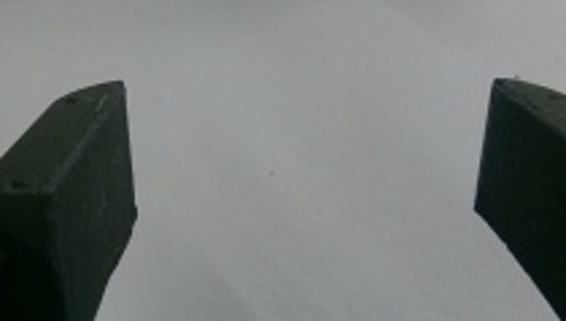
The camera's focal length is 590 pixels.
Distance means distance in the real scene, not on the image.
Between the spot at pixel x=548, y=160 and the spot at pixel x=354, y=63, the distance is 152mm.
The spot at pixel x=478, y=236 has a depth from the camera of 194mm.
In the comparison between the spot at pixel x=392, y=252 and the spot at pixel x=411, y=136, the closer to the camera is the spot at pixel x=392, y=252.
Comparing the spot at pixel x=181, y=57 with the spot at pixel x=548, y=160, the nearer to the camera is the spot at pixel x=548, y=160.
